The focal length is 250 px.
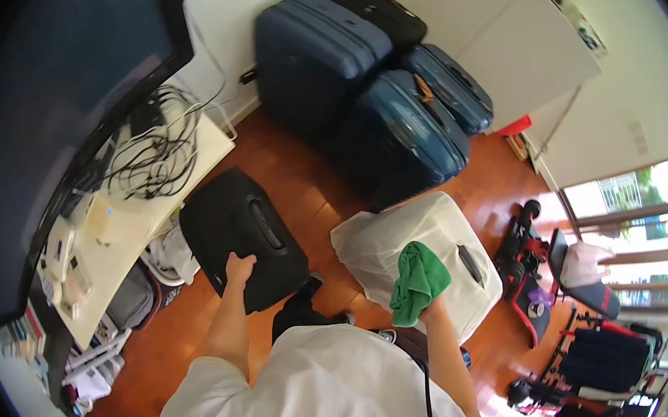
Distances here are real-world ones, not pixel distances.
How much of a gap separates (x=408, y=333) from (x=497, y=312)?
83.8 cm

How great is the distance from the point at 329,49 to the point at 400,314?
827 mm

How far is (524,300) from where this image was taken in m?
1.458

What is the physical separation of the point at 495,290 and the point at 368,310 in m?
0.784

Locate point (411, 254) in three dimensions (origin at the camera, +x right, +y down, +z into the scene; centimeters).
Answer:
(18.1, 10.8, 55.6)

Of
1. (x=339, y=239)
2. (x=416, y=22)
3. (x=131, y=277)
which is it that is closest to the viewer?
(x=131, y=277)

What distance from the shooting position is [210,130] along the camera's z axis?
0.556 meters

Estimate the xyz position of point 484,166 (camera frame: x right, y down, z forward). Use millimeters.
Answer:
(1204, -344, 1705)

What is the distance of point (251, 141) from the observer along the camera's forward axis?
4.066ft

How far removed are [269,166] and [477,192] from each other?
1.482 m

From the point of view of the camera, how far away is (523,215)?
153.6cm

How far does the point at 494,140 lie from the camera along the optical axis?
1782 mm

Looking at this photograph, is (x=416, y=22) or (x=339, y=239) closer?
(x=416, y=22)

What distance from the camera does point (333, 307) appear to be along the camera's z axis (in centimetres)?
130.4

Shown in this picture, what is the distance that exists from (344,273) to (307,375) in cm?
119.7

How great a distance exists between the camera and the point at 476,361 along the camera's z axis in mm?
1455

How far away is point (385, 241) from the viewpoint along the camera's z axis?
730mm

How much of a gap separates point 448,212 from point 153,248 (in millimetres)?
1166

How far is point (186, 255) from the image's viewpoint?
83.0cm

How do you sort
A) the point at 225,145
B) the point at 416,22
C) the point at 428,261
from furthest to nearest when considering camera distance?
the point at 416,22 > the point at 225,145 > the point at 428,261

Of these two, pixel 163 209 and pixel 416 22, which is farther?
pixel 416 22

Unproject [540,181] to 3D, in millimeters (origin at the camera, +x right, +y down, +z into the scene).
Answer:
(2157, -304, 1920)

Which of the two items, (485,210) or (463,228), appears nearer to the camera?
(463,228)
